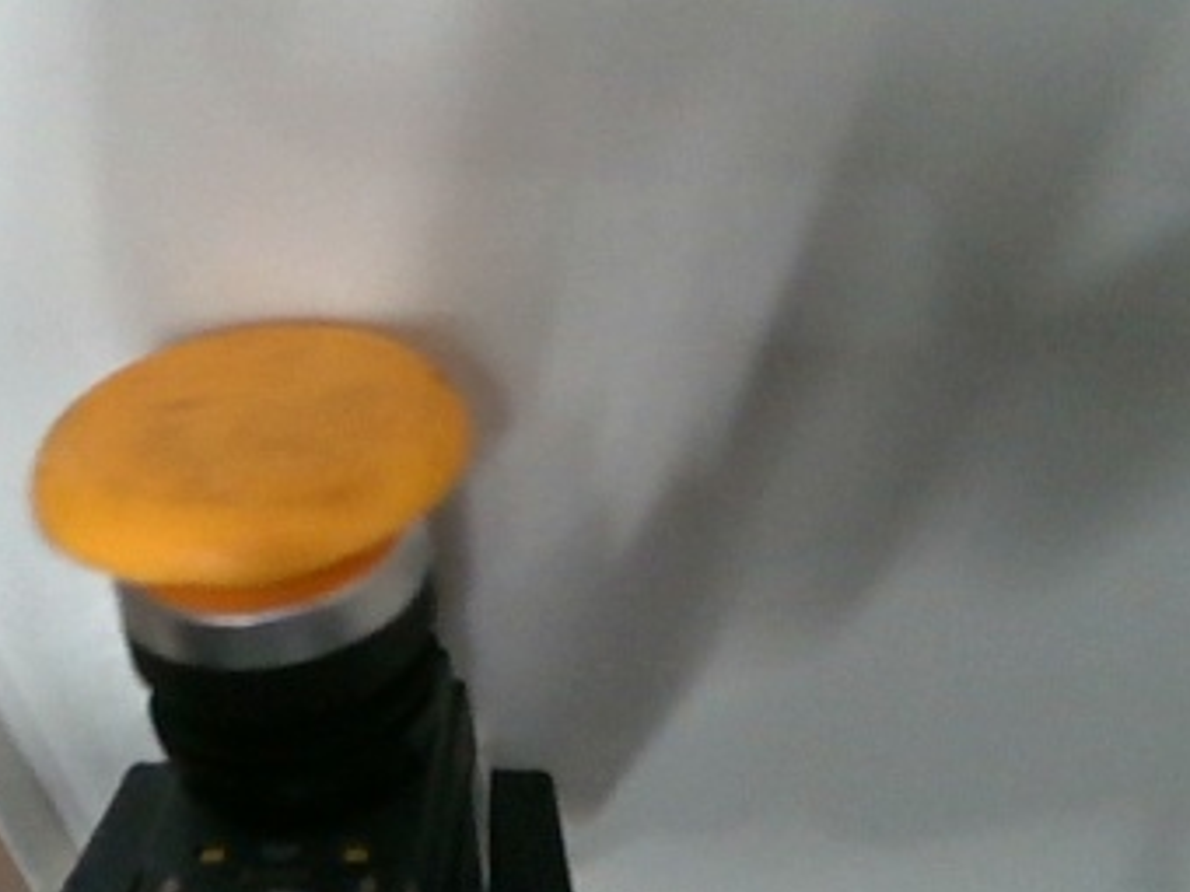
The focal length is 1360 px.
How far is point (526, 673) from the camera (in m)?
0.155
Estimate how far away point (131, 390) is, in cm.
12.9
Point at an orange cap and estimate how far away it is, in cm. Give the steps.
Pixel: (243, 466)
Opposite edges: (38, 521), (466, 414)
Apparent size = √((466 - 38)² + (521 - 414)²) = 441 px
Actual size ≈ 4.0 cm
Depth = focal length × actual size / apparent size = 1360 × 4.0 / 441 = 12.3 cm
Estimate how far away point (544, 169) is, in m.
0.125
